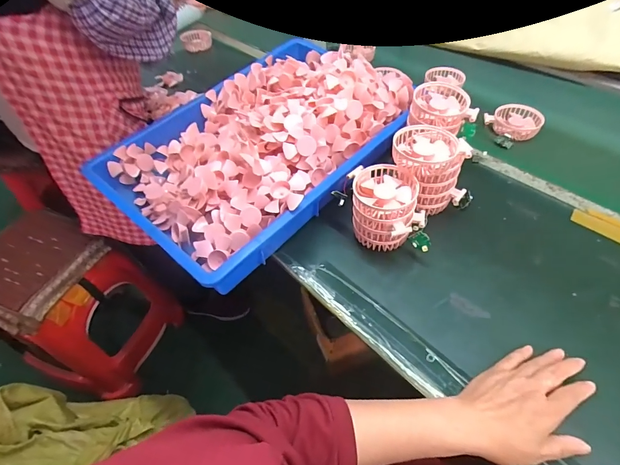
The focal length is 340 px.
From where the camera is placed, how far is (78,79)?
595 millimetres

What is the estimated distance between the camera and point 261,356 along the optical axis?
123.1 centimetres

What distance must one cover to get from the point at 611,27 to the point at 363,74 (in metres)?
0.657

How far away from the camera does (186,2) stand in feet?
3.718

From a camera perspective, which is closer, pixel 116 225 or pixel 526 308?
pixel 526 308

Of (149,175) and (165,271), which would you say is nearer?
(149,175)

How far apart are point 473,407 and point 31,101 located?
807 millimetres

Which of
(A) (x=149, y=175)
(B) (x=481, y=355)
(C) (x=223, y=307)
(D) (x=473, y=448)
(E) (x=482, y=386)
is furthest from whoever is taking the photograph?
(C) (x=223, y=307)

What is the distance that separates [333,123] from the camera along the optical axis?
58.1cm

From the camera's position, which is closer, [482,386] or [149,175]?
[482,386]

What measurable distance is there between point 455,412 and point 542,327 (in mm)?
181

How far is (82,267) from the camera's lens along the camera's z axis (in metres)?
0.811

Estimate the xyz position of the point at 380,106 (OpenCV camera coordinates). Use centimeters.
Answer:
(12.6, -22.7, 60.4)

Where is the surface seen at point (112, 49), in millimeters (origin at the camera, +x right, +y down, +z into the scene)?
(-338, -313, 575)

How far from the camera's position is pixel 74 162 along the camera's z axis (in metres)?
0.661

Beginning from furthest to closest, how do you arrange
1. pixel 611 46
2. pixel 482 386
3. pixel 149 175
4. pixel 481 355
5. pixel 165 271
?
pixel 165 271 → pixel 611 46 → pixel 149 175 → pixel 481 355 → pixel 482 386

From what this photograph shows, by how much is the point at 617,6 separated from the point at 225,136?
3.317 feet

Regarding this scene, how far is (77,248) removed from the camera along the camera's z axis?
912 mm

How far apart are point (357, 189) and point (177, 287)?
0.813 m

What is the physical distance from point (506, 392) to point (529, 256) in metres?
0.229

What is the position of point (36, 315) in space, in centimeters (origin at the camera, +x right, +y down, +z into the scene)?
(-60.3, 18.3, 74.2)

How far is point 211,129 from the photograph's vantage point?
2.074 feet

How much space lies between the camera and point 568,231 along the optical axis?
1.712 feet
